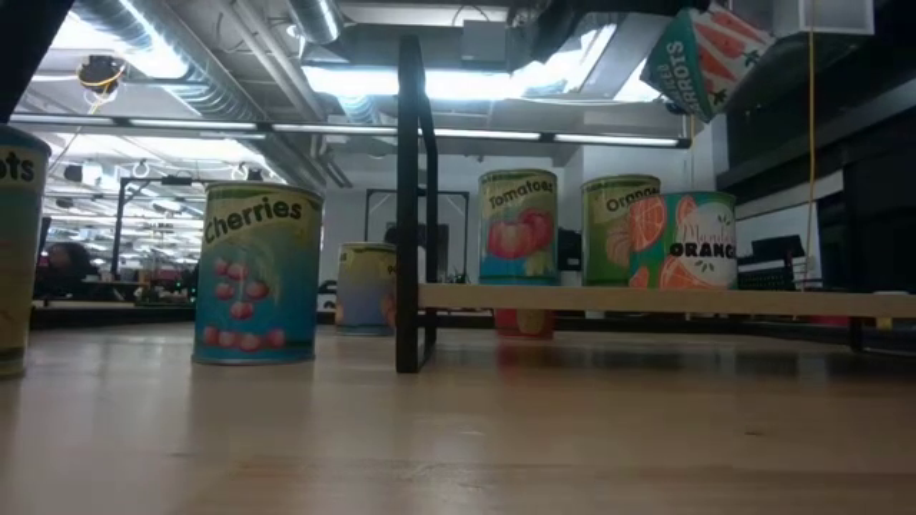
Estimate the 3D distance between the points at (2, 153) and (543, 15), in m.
0.446
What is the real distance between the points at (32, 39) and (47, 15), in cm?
2.3
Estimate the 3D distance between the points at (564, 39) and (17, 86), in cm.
45.0
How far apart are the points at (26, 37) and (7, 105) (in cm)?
5.7
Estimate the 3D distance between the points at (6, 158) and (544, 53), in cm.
44.8
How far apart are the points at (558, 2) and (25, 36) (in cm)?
42.2
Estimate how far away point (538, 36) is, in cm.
35.9
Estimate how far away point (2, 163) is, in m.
0.385
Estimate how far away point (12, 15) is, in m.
0.358
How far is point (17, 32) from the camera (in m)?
0.366
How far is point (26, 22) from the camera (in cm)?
36.8
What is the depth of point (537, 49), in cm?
36.9
